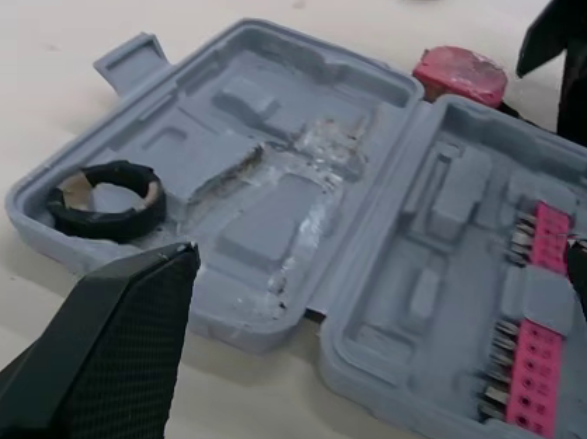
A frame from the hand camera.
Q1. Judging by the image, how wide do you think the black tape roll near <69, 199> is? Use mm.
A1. 44mm

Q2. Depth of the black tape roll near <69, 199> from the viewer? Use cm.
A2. 21.7cm

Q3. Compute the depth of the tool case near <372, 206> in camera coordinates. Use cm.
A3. 24.5cm

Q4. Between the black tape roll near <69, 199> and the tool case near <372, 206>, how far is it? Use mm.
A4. 125mm

